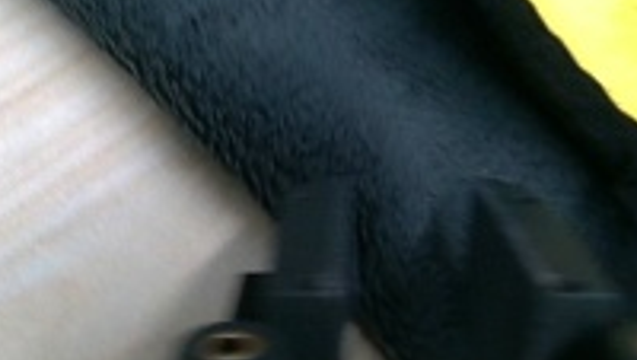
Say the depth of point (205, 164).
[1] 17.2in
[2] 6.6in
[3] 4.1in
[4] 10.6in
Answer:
3
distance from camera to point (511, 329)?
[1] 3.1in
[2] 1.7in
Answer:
1
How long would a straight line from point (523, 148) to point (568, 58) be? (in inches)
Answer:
0.9in
